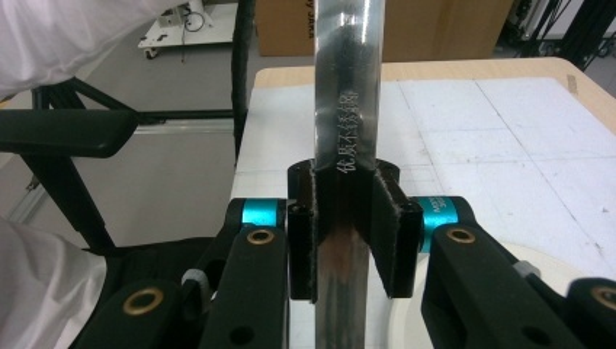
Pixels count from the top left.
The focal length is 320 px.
What's the range from the camera to the point at (337, 85)? -> Around 89 mm
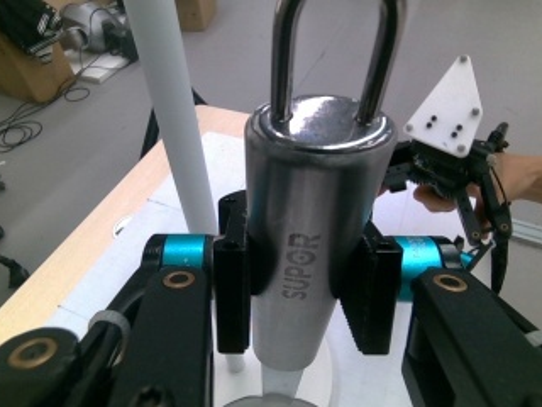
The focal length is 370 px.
What's the range from the camera to the point at (354, 231)? -> Around 81 mm
